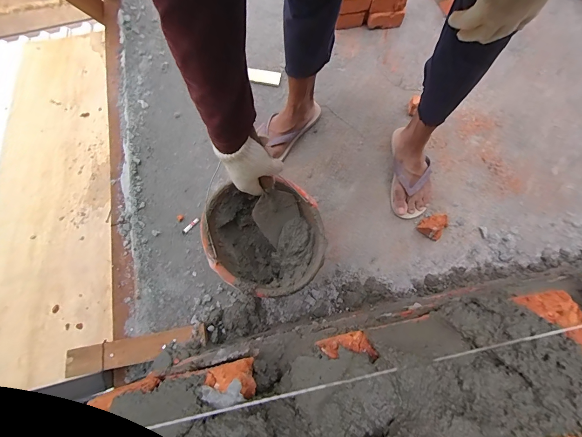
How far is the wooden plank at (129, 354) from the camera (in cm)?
66.3
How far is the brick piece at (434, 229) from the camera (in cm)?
76.0
